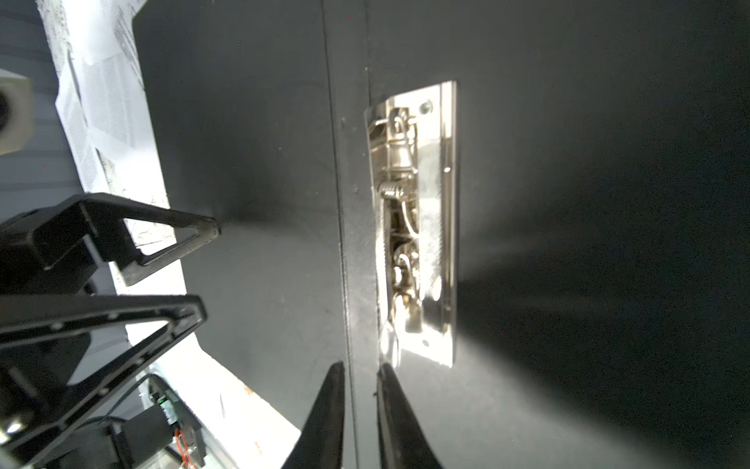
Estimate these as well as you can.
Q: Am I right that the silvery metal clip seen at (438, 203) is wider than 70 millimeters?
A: No.
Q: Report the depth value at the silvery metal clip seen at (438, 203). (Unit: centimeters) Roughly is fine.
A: 9
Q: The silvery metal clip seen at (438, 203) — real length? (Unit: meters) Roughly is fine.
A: 0.10
